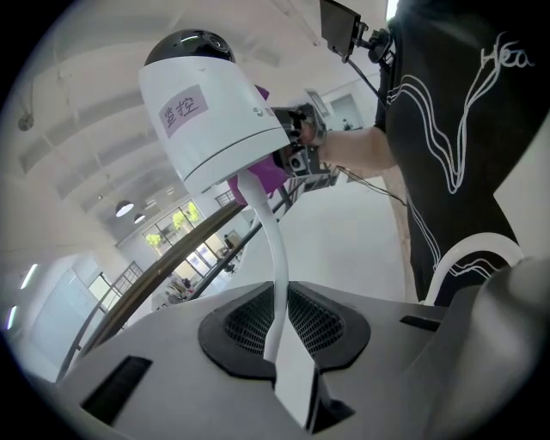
What distance separates point [303, 155] from the camera?

That's 0.185 m.

What's the distance from my viewpoint to point [316, 123]?

0.165 m.

Hey, which is nearer the camera, point [369, 238] or point [161, 182]?

Point [369, 238], by the look of it.

Order point [375, 227] and point [353, 118] by distance to the camera: which is closest?

Point [375, 227] sits closer.

How far into the scene is point [325, 241], counting from the camera?

I'd estimate 0.507 m.

Next, the distance between point [316, 123] and point [161, 182].

About 6.837 m.

